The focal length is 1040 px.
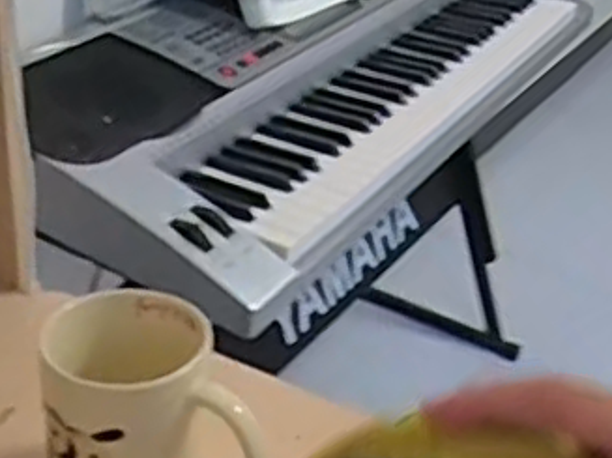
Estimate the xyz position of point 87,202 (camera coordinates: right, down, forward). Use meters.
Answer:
(-0.185, -0.022, 0.871)

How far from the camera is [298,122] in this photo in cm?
110.6

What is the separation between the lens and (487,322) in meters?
1.826

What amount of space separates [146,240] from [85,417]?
394 mm

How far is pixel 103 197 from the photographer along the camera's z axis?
0.858 meters

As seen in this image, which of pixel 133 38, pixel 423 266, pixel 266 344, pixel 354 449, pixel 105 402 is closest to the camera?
pixel 354 449

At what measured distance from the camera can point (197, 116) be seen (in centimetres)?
101.0

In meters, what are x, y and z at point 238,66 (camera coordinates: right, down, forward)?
(-0.072, -0.174, 1.109)

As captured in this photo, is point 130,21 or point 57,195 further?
point 130,21

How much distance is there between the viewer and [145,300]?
0.527 metres

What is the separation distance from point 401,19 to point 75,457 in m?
0.994

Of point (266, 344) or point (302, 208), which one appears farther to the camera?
point (266, 344)

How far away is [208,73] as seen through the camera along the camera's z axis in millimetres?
1081

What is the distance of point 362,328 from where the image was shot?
1.978 meters

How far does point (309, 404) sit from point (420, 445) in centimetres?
27.1

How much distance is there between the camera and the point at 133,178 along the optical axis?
2.889 feet

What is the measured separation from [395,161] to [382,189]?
0.157ft

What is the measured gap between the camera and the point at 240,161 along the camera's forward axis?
1.005 metres

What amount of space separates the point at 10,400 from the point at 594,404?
0.373 m

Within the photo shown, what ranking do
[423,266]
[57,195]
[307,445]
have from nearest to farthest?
[307,445] < [57,195] < [423,266]

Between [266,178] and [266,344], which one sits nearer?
[266,178]

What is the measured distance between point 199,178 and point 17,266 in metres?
0.310

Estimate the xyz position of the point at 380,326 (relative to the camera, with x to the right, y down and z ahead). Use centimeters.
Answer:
(13.9, 18.1, 195.6)
